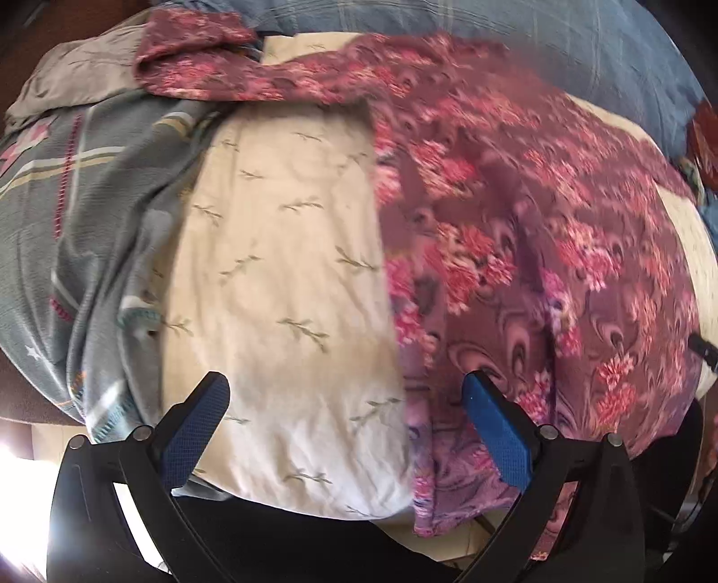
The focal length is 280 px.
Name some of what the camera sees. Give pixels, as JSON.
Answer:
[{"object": "grey patterned blanket", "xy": [76, 224]}]

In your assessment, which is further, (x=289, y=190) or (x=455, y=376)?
(x=289, y=190)

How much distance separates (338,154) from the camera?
0.187 metres

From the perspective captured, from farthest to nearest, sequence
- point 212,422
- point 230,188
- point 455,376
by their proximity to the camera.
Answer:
point 230,188, point 455,376, point 212,422

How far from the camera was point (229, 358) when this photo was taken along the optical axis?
13.5 centimetres

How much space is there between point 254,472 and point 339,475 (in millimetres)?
45

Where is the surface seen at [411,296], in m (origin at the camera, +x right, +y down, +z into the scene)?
(0.026, 0.000, 0.118)

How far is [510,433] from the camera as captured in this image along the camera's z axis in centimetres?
6.7

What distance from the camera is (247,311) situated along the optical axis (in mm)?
145

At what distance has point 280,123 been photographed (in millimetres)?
202

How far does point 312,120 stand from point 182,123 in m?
0.118

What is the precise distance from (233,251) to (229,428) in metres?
0.103

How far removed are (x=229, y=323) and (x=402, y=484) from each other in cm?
12.7

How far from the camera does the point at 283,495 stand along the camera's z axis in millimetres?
114

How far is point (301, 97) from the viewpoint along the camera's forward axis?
185 mm

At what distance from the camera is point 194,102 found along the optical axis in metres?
0.184

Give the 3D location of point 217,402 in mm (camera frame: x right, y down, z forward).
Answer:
(-51, 41, 92)

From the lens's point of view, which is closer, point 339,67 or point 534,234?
point 534,234
